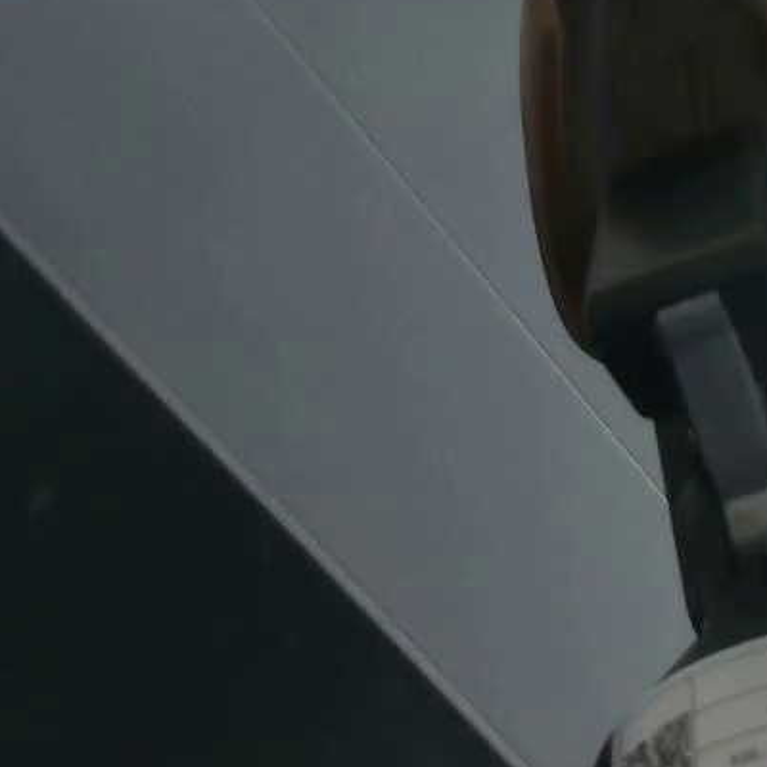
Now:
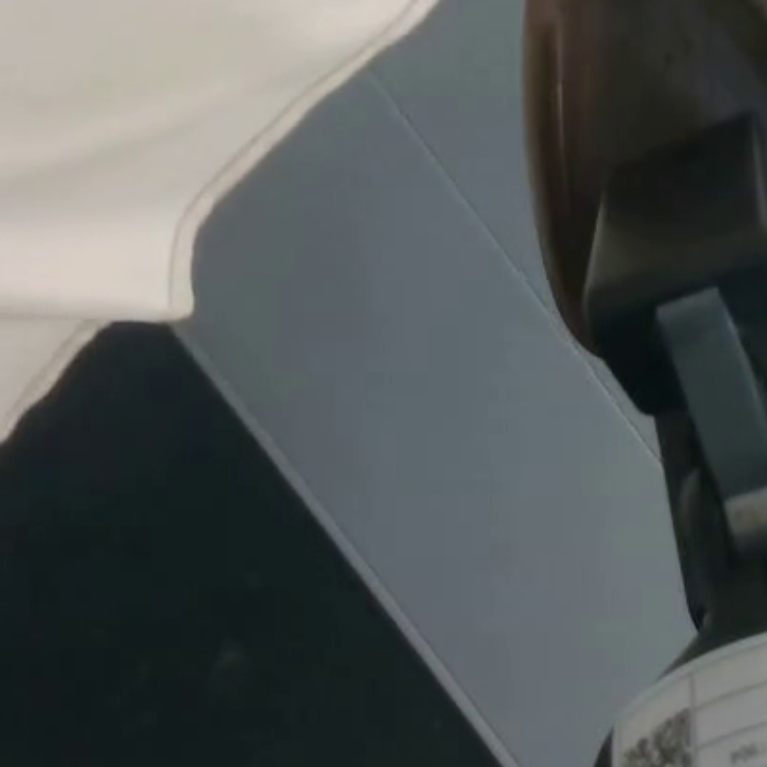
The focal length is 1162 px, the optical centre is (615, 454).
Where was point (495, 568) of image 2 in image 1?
[314, 389]
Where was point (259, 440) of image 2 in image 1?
[36, 269]
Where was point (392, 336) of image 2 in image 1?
[174, 147]
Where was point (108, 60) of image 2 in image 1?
out of view
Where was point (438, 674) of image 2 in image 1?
[264, 500]
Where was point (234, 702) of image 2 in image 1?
[49, 547]
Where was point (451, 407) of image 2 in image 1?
[249, 222]
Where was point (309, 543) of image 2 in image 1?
[108, 377]
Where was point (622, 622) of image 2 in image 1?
[451, 433]
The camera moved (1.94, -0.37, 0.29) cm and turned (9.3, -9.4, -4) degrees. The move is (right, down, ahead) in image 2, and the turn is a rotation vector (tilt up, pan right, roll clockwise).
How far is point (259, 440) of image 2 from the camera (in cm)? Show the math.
Match in image 1: (36, 269)
Lens distortion: too large to triangulate
Depth ≈ 144.9 cm
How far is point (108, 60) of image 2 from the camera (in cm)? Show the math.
Match in image 1: out of view, so can't triangulate
Depth ≈ 44.0 cm
